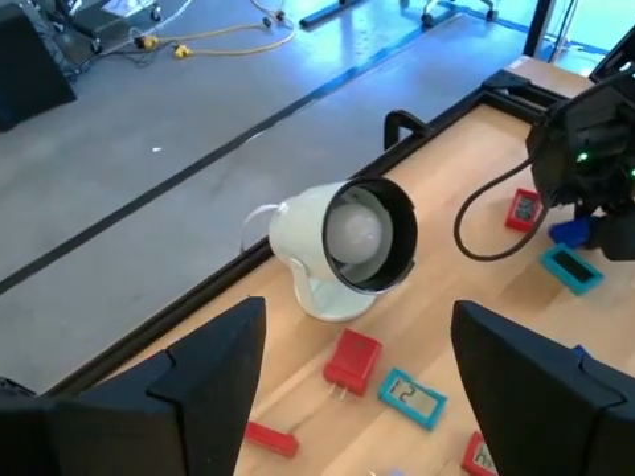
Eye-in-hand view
Operator: What's the distance between the red plug block @ column 347, row 370 and the blue block @ column 570, row 232 in millimetres?
Robot: About 334 millimeters
Operator: What is the longest dimension of the red plug block @ column 347, row 370 in millimetres?
Robot: About 59 millimeters
Operator: Would a ruler show the red plug block @ column 347, row 370 as wider than 70 millimeters? Write 1 for yes and 0 for no.
Robot: 0
Operator: Which of the red plug block @ column 347, row 370 and the blue block @ column 570, row 232 is at the front, depth-wise?
Robot: The red plug block
